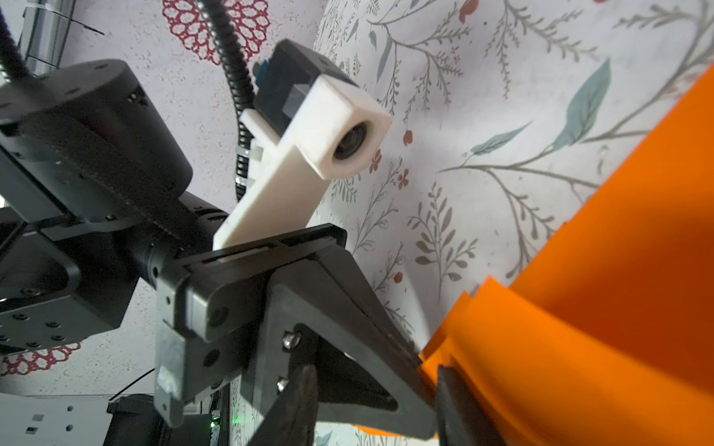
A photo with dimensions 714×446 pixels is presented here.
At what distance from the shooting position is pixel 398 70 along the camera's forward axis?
0.223 m

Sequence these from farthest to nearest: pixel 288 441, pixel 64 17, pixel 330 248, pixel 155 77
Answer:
pixel 155 77 > pixel 64 17 > pixel 330 248 > pixel 288 441

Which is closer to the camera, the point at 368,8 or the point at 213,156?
the point at 368,8

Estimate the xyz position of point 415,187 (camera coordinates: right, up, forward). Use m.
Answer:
(0.033, 0.019, 0.172)

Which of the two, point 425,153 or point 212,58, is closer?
point 425,153

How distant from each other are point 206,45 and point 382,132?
1.874ft

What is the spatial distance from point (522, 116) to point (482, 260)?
56mm

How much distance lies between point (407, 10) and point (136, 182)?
214 mm

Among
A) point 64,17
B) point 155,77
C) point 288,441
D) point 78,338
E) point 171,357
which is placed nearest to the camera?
point 288,441

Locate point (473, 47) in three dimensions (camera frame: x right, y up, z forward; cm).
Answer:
(6.1, 8.6, 15.2)

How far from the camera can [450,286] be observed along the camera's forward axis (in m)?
0.133

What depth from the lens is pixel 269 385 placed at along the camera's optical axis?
0.133 m

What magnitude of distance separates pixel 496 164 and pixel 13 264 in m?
0.236

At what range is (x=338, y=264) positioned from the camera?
146mm

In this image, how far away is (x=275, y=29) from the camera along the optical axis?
0.575m

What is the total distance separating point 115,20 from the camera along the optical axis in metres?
0.500

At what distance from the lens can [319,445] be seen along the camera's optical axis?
20.6 cm

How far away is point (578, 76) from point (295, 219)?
13.1 centimetres

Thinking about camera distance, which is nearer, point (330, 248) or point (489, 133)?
point (489, 133)

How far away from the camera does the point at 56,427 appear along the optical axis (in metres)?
0.341

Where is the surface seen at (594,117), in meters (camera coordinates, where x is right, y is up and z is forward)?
(0.076, 0.032, 0.092)

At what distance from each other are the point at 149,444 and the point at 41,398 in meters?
0.118

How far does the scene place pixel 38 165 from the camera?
12.9 centimetres
